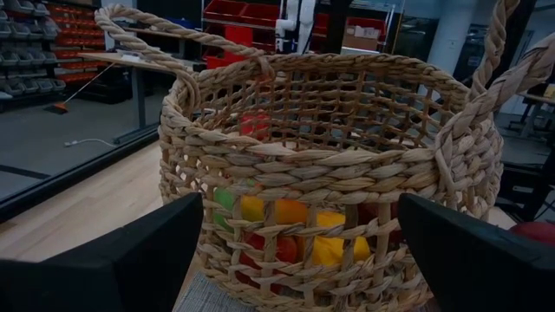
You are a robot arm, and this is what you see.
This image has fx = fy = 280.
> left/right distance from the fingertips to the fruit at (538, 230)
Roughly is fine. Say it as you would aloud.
Thirty-one centimetres right.
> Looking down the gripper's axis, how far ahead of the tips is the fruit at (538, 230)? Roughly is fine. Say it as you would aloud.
Twenty centimetres.
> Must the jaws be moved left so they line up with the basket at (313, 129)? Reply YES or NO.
NO.
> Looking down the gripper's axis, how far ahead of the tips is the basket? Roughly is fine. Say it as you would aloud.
Twenty-seven centimetres.
